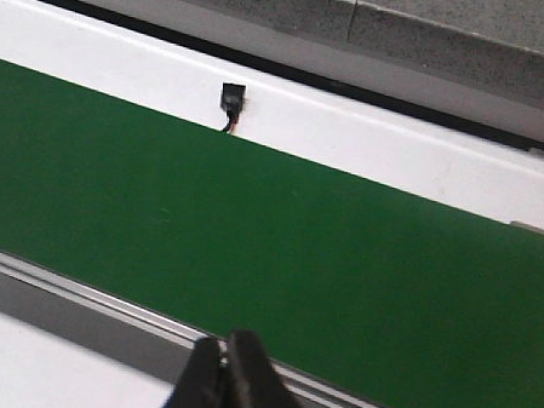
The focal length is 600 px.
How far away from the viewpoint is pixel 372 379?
0.965 ft

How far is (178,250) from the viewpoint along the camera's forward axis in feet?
1.087

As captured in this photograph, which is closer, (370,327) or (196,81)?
(370,327)

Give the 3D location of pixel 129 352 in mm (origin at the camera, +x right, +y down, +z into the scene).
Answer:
(-83, 87, 340)

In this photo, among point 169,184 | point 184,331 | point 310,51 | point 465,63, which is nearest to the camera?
point 184,331

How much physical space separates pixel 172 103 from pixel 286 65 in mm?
119

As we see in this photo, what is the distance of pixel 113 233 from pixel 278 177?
11.0cm

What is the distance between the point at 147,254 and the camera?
32.6cm

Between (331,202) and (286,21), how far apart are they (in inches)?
8.71

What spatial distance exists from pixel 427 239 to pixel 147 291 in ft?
0.547

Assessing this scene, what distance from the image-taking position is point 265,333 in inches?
11.93

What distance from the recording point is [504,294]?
340 millimetres

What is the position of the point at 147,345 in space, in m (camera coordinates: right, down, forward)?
(-0.069, 0.079, 0.325)

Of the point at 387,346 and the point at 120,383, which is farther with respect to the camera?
the point at 120,383

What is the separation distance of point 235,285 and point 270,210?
2.36 inches

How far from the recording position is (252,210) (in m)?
0.359

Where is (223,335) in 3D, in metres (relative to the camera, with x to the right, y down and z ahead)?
(-0.024, 0.067, 0.299)

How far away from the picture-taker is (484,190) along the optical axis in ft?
1.639

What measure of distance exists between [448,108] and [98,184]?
0.330 metres

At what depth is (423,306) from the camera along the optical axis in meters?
0.327

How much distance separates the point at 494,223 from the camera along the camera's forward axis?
37.6cm

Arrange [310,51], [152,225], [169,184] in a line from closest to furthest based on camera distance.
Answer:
[152,225], [169,184], [310,51]
